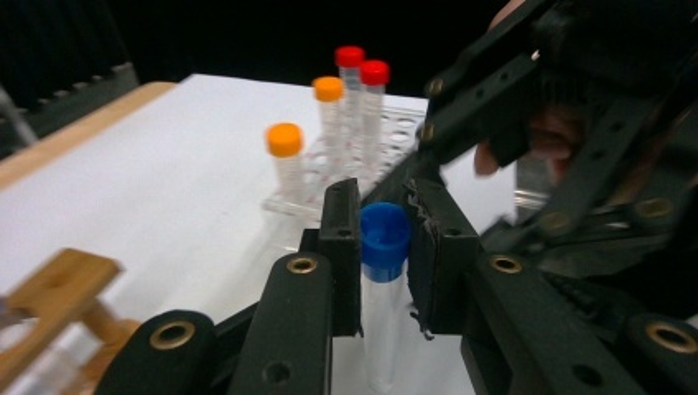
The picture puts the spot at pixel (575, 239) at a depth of 10.0 cm.
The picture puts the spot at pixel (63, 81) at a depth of 202.0 cm.
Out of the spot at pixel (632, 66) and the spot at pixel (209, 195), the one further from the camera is the spot at pixel (209, 195).
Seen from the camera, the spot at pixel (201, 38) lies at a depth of 120.5 cm.
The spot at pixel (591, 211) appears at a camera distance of 10.1 cm.
